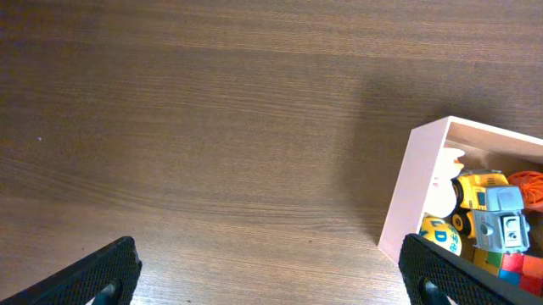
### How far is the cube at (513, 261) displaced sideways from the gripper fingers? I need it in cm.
30 to the right

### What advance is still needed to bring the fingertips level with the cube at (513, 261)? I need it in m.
0.18

